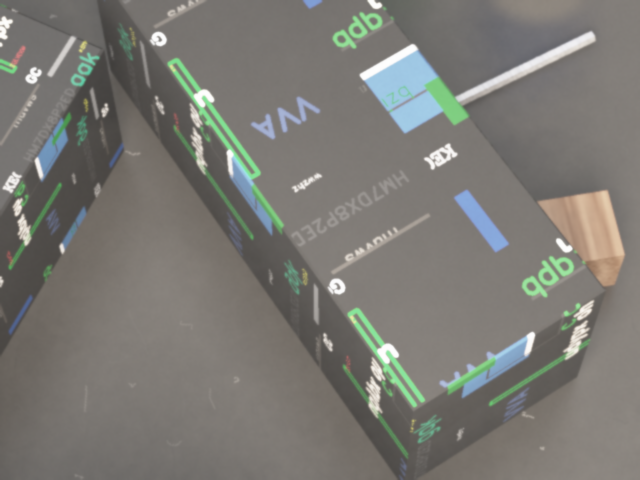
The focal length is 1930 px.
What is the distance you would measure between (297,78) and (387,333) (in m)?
0.091

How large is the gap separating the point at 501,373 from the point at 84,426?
14.5 cm

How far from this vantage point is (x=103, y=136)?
2.151 ft

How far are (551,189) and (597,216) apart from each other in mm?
35

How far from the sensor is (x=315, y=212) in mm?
592

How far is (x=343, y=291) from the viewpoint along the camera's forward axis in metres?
0.580

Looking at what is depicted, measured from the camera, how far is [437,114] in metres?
0.606

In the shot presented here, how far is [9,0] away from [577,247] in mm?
230

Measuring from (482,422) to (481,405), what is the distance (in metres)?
0.019

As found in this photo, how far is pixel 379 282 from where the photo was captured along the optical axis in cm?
58.2

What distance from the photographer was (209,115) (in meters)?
0.606

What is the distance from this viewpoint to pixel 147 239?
2.197 ft

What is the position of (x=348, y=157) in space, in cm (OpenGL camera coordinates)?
(0.9, 2.6, -60.0)

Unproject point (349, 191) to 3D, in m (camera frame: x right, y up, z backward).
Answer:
(0.009, 0.015, -0.595)

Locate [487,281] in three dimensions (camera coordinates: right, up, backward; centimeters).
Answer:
(5.0, -1.2, -58.2)

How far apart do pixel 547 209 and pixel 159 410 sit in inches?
5.74

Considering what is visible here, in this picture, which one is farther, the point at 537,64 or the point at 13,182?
the point at 537,64

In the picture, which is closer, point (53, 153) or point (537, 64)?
point (53, 153)

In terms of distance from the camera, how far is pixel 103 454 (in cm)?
63.7

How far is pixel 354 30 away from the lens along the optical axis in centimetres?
61.9

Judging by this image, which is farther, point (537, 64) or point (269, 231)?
point (537, 64)
